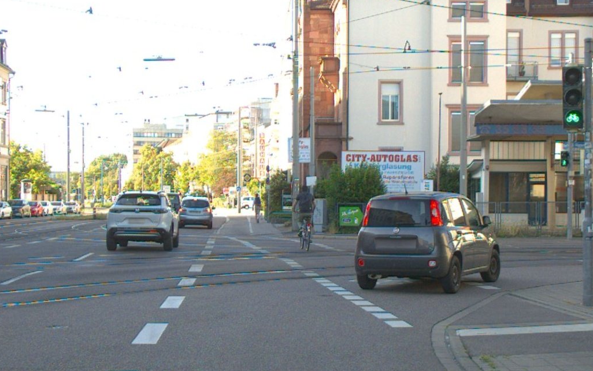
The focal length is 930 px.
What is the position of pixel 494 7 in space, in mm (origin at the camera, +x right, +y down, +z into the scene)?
(11734, -10029, 55852)

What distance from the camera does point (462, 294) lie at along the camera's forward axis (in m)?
14.3

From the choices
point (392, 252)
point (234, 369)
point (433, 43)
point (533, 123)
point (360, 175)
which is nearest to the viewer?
point (234, 369)

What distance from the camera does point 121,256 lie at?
2350cm

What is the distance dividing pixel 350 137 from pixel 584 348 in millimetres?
46956

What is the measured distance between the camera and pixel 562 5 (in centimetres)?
6239

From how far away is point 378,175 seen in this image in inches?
1562

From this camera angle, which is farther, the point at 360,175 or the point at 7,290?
the point at 360,175

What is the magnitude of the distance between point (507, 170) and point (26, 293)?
1458 inches

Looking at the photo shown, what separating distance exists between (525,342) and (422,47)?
47900mm

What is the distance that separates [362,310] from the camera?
1209 centimetres

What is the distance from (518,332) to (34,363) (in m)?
5.11

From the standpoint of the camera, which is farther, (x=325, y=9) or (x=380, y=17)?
(x=325, y=9)

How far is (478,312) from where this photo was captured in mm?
12003

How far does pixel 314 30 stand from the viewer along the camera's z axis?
6130 centimetres

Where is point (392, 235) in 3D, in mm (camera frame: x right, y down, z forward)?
(1446, 728, 14148)

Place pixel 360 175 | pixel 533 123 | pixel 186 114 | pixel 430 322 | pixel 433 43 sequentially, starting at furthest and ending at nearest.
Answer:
pixel 186 114 → pixel 433 43 → pixel 360 175 → pixel 533 123 → pixel 430 322

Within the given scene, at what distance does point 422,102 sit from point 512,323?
150ft

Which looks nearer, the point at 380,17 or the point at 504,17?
the point at 380,17

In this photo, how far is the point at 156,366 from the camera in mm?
8103

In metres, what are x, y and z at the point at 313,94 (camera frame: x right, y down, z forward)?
(1.10, -5.65, 61.20)

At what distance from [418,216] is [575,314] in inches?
129

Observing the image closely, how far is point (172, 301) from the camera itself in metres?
13.1
